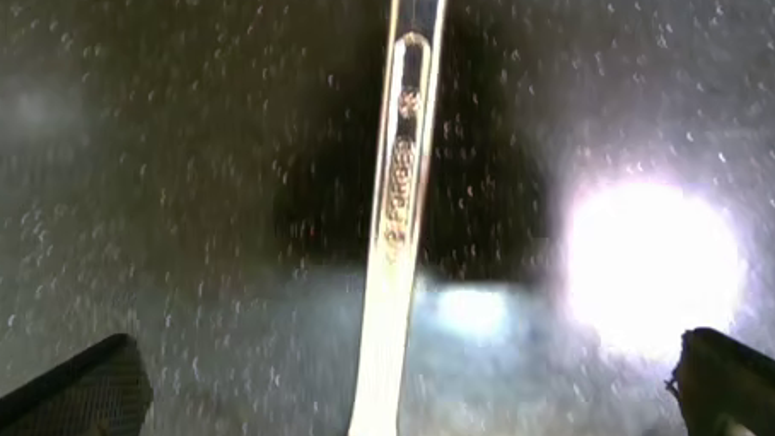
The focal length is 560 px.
Measured from the camera, the wrench shaft at column 408, row 147 is 14cm away.
